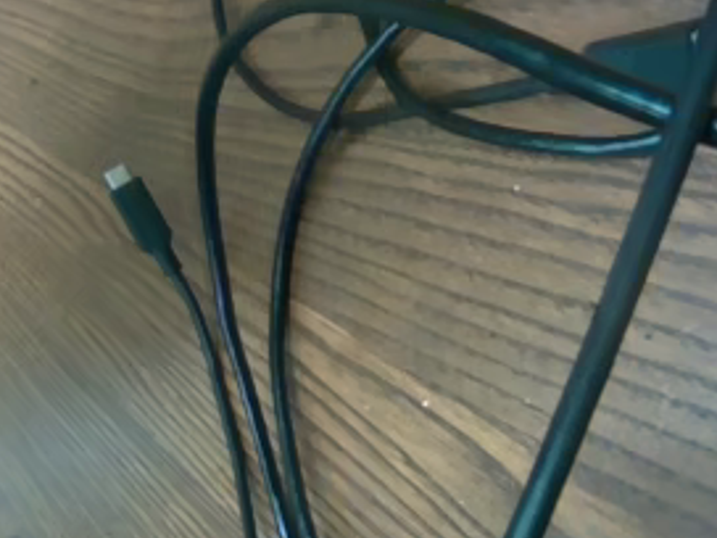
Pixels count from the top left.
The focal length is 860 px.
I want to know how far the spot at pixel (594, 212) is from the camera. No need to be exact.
The depth is 20 cm.
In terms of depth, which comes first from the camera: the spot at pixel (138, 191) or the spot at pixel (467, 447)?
The spot at pixel (467, 447) sits closer.
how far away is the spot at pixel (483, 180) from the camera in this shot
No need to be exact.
Estimated at 22 cm.
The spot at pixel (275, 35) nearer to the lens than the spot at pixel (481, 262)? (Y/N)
N
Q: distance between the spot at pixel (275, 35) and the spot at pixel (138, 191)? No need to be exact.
Just about 7 cm.
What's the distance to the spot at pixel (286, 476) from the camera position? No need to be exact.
The camera is 25 cm from the spot at pixel (286, 476).
